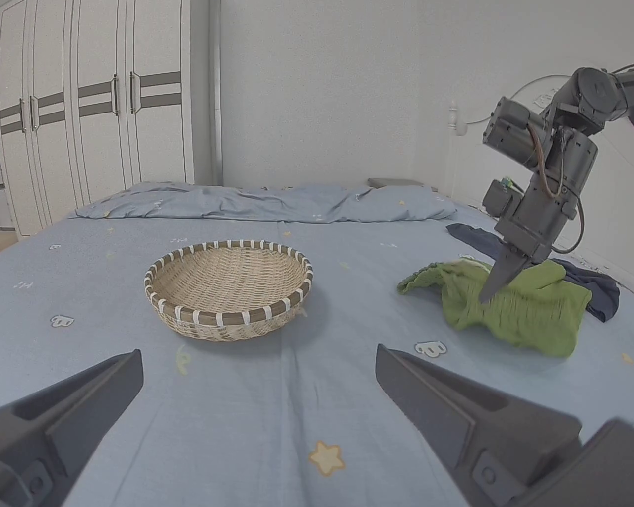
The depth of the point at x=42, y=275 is 39.2 centimetres.
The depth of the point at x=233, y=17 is 131.0 centimetres.
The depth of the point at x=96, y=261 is 49.8 centimetres.
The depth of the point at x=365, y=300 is 49.9 centimetres.
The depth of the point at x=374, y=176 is 200.8 centimetres.
